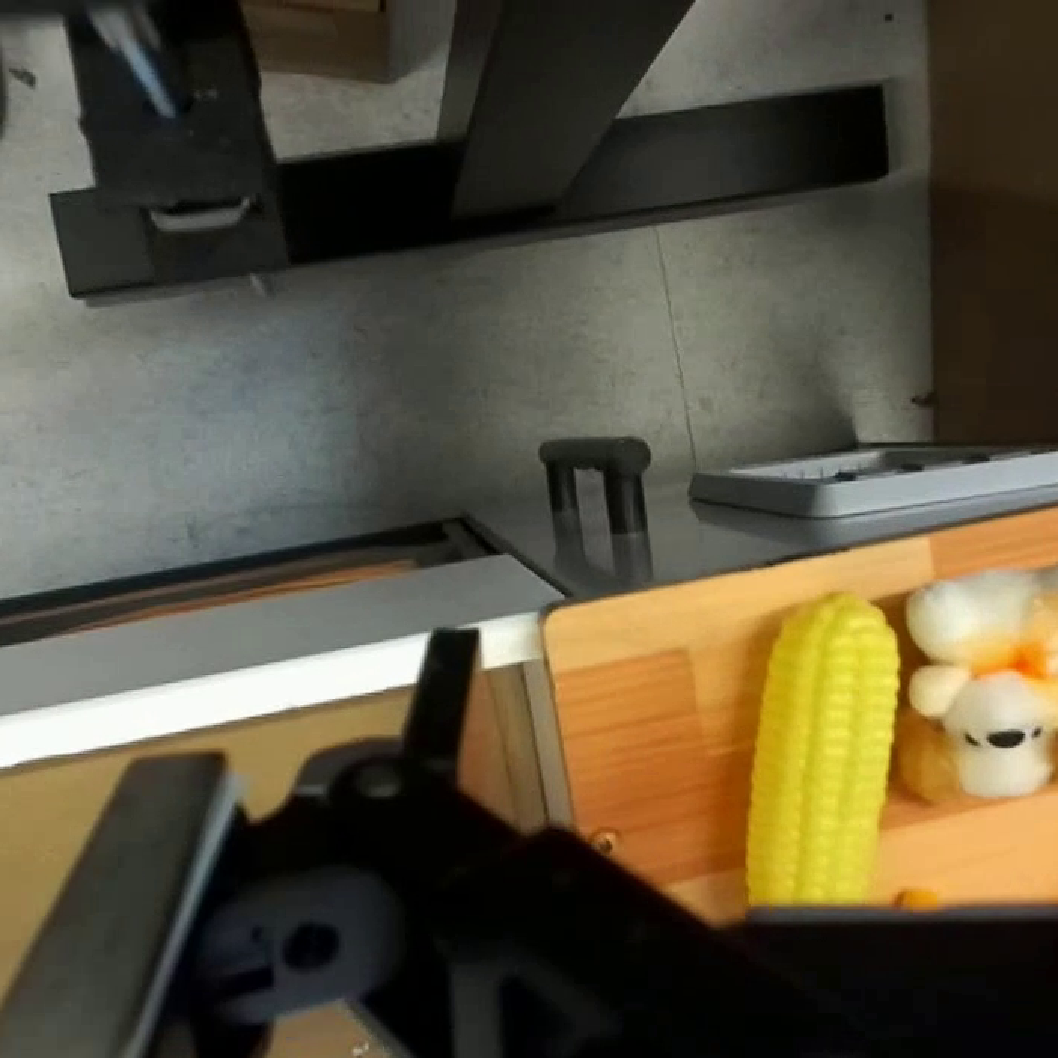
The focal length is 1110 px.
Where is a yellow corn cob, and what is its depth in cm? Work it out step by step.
Position in the image: (831, 691)
Edge pixels: (757, 744), (888, 761)
Size in the image = √((888 − 757)² + (761 − 744)²) = 132 px
Real size ≈ 3.1 cm
Distance = focal length × real size / size in the image = 1110 × 3.1 / 132 = 26.1 cm
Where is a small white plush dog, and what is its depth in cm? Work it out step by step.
Position in the image: (998, 623)
Edge pixels: (1002, 796), (1020, 571)
Size in the image = √((1020 − 1002)² + (796 − 571)²) = 226 px
Real size ≈ 5.6 cm
Distance = focal length × real size / size in the image = 1110 × 5.6 / 226 = 27.5 cm
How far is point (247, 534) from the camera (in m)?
0.851
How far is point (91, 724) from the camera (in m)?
0.273
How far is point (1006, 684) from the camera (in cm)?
26.0
